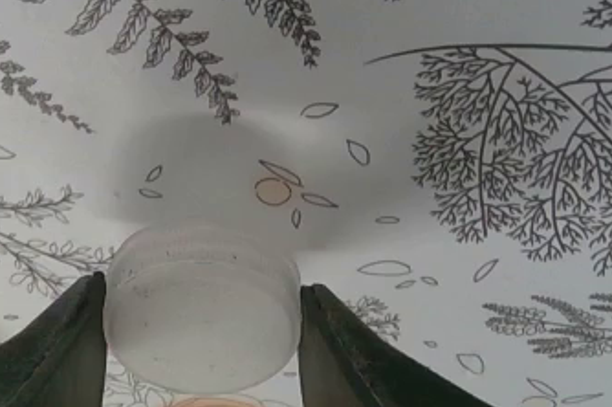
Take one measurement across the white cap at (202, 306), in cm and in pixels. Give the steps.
Real size ~ 3.5 cm
Endpoints: (202, 222), (202, 393)
Size in the image = 393 - 222 = 171 px
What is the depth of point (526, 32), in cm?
12.0
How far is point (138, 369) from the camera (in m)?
0.142
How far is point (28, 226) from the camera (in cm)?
16.4
